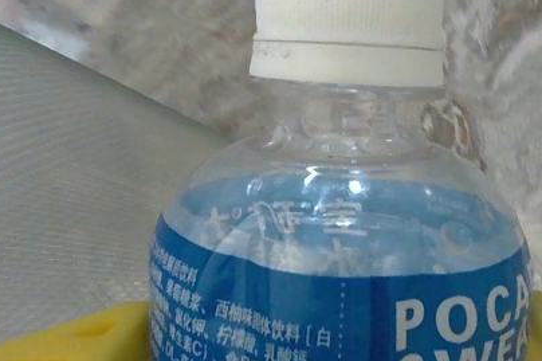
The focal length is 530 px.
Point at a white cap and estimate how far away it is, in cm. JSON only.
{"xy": [349, 8], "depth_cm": 7.6}
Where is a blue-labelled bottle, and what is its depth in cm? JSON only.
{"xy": [341, 263], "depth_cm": 6.3}
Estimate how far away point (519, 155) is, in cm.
27.9
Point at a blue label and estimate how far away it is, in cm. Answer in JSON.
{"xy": [271, 357], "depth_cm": 6.1}
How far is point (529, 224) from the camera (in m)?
0.266
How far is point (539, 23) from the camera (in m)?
0.293
